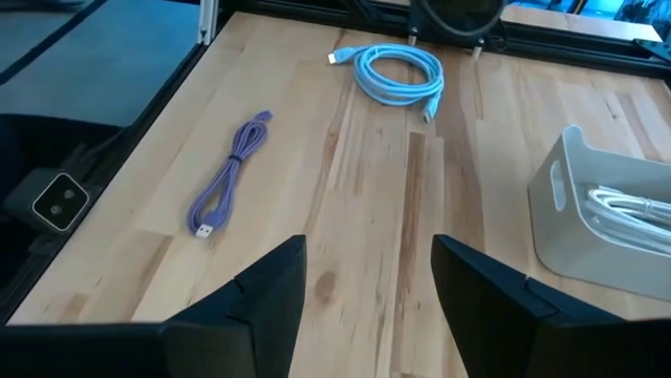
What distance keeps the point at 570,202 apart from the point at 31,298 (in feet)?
1.549

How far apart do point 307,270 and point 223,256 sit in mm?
81

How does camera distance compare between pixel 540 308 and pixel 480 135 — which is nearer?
pixel 540 308

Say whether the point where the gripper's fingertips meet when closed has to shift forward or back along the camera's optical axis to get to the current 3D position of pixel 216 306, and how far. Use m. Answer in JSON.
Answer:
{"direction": "back", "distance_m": 0.047}

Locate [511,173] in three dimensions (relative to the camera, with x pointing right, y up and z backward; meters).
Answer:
(0.205, 0.019, -0.409)

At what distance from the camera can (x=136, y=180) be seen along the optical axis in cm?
36.5

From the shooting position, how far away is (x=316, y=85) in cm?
47.8

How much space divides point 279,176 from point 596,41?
0.586 meters

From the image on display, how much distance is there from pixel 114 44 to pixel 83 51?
159 mm

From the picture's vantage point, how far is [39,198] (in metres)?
0.284

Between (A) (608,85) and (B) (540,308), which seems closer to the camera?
(B) (540,308)

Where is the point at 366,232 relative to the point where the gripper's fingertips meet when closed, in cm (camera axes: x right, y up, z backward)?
(1.5, -2.5, -23.9)

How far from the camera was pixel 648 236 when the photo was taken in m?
0.276

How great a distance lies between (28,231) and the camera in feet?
1.031

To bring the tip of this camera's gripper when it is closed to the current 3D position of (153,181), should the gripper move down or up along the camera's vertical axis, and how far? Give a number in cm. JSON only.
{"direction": "up", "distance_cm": 2.8}

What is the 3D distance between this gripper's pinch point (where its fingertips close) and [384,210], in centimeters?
25.8

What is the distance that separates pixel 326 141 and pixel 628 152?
399 millimetres

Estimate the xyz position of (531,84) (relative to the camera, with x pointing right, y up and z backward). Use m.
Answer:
(0.290, 0.161, -0.516)

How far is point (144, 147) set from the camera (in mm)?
392

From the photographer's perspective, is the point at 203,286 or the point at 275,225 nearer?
the point at 203,286

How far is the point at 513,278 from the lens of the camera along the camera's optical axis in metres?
0.073

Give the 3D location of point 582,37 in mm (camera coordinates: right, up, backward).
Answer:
(413, 261, -577)

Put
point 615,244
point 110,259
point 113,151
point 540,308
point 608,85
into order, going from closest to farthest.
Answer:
point 540,308 < point 615,244 < point 110,259 < point 113,151 < point 608,85

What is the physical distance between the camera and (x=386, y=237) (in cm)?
34.6

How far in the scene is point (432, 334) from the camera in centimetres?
29.4

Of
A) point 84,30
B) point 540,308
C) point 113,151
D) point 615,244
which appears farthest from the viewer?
point 84,30

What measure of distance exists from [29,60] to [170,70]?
6.445ft
